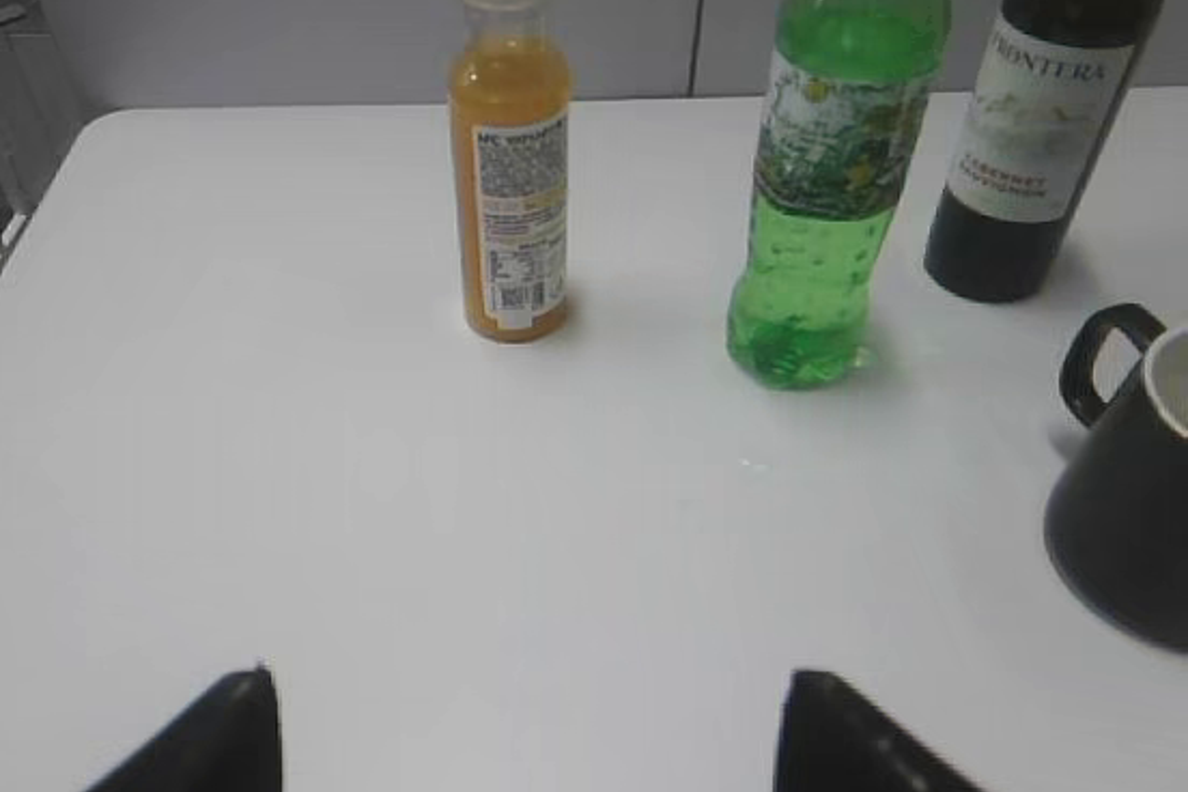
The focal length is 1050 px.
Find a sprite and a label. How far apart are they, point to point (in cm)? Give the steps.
Sprite: at (859, 46), depth ≈ 37.1 cm
Label: at (1042, 95), depth ≈ 44.0 cm
Difference in the image plane ≈ 9.8 cm
Depth difference = 44.0 - 37.1 = 6.9 cm
Straight-line distance = sqrt(difference in the image plane^2 + depth difference^2) = sqrt(9.8^2 + 6.9^2) = 12.0 cm
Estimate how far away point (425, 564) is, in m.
0.43
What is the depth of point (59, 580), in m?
0.42
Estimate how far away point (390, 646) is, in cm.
40.3
